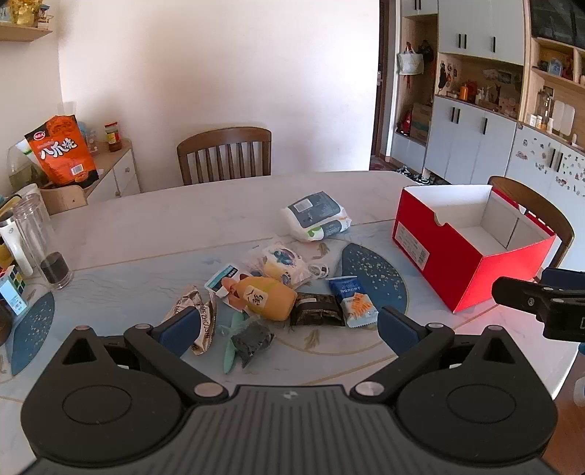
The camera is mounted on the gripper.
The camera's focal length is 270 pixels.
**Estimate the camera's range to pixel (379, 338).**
About 33 cm

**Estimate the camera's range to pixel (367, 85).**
About 129 cm

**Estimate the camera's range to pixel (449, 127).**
About 215 cm

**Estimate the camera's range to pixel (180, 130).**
About 118 cm

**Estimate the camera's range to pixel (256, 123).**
About 127 cm

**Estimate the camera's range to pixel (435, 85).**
About 215 cm

